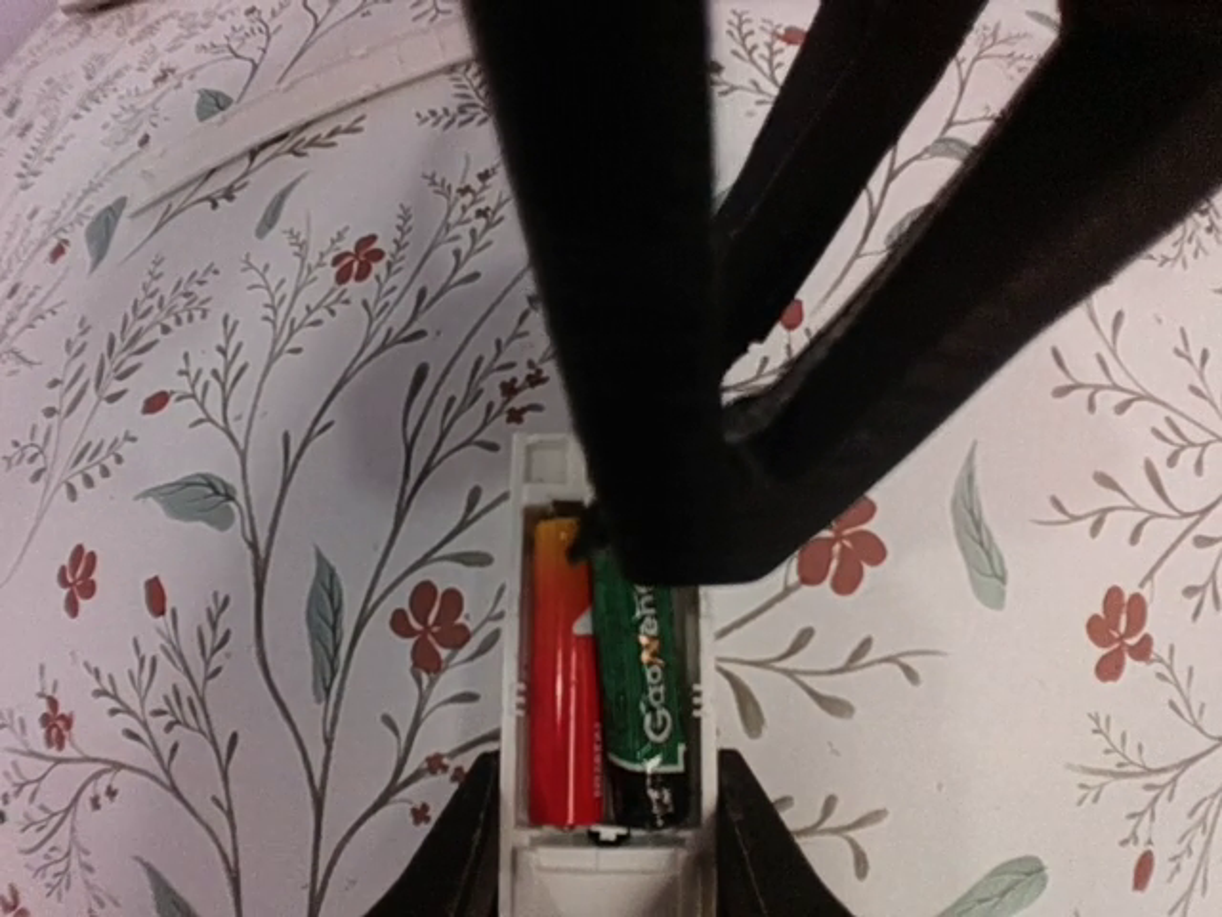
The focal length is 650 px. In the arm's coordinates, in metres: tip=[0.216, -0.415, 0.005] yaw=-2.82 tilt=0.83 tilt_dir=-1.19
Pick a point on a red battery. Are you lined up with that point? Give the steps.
Red battery: pixel (566, 725)
Where the gripper would land if lowered vertically: (609, 776)
Gap right in the image ~ -0.004 m
Gap up in the image ~ 0.010 m
Image right, in the arm's axes = (cos(yaw), sin(yaw)) = (cos(-2.82), sin(-2.82)) = (-0.949, -0.316)
Image up, in the arm's axes = (-sin(yaw), cos(yaw)) = (0.316, -0.949)
Move = gap right * image right + gap up * image up = -0.004 * (-0.949, -0.316) + 0.010 * (0.316, -0.949) = (0.007, -0.008) m
New position = tip + move = (0.216, -0.415) + (0.007, -0.008) = (0.223, -0.423) m
Distance to move = sqrt(0.007**2 + (-0.008)**2) = 0.011 m
Lined up (within 0.02 m)? 0.011 < 0.02, so yes
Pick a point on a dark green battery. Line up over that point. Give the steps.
Dark green battery: pixel (642, 679)
Where the gripper would land if lowered vertically: (609, 776)
Gap right in the image ~ 0.006 m
Gap up in the image ~ 0.016 m
Image right, in the arm's axes = (cos(yaw), sin(yaw)) = (cos(-2.82), sin(-2.82)) = (-0.949, -0.316)
Image up, in the arm's axes = (-sin(yaw), cos(yaw)) = (0.316, -0.949)
Move = gap right * image right + gap up * image up = 0.006 * (-0.949, -0.316) + 0.016 * (0.316, -0.949) = (-0.001, -0.017) m
New position = tip + move = (0.216, -0.415) + (-0.001, -0.017) = (0.215, -0.432) m
Distance to move = sqrt((-0.001)**2 + (-0.017)**2) = 0.017 m
Lined up already (within 0.02 m)? 0.017 < 0.02, so yes
